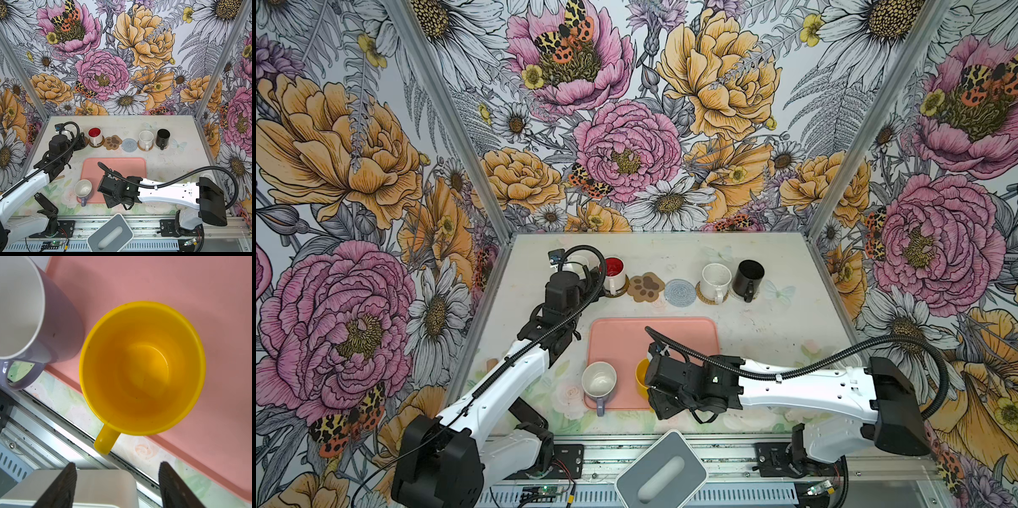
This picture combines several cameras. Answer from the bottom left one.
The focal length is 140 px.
From the fingertips, how far forward (along the gripper axis) is the tray at pixel (247, 321)? Round it. Tell me briefly.
Answer:
11 cm.
How much left-right adjustment before the fingers are lined up with the tray at pixel (247, 321)? Round it. Tell me briefly.
Answer:
It's 15 cm right.
how much up/down does the arm need to go, in the tool frame, to face the tray at pixel (247, 321) straight on
Round it. Tell me briefly.
Answer:
Target offset 8 cm up.
